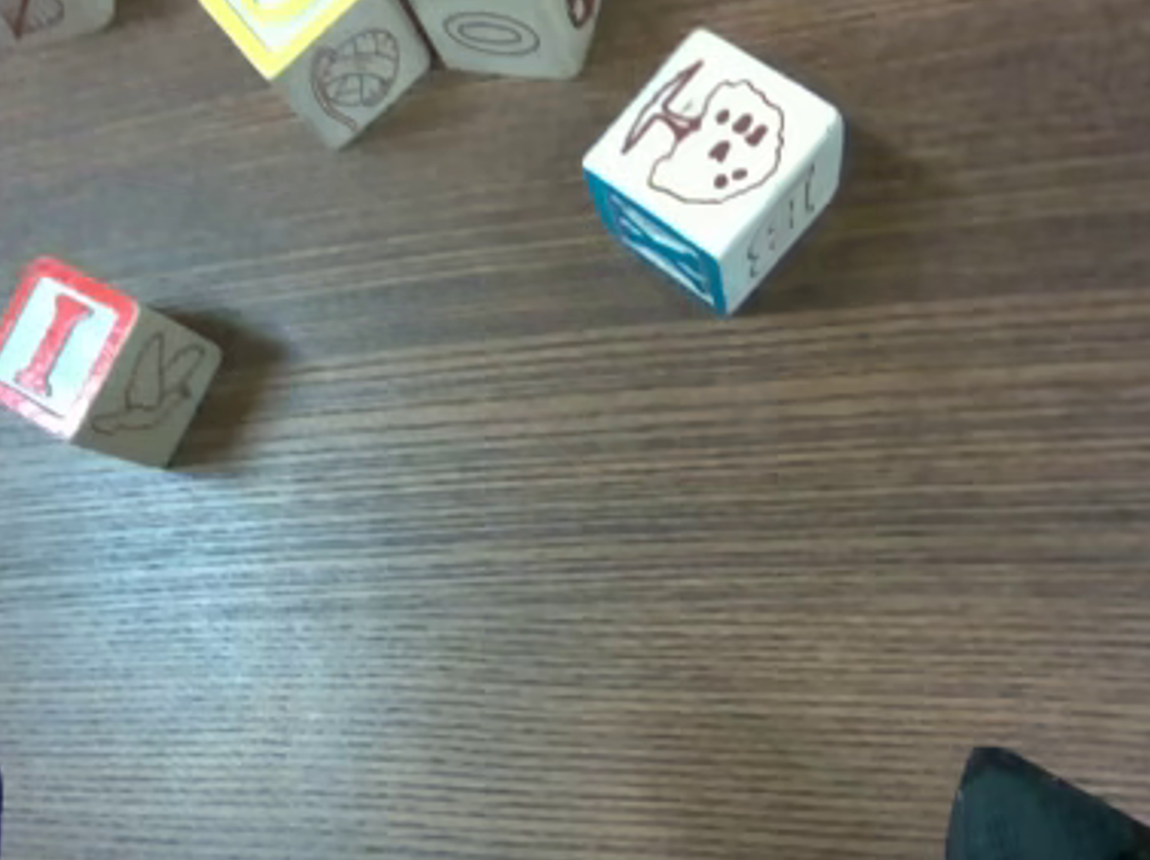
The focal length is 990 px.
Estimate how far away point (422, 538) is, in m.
0.190
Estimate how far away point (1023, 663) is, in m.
0.155
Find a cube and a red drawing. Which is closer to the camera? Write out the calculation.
Cube: at (96, 364), depth ~ 18.5 cm
Red drawing: at (718, 163), depth ~ 15.6 cm
Comparison: 15.6 < 18.5
Closer: red drawing
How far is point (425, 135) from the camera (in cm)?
20.9
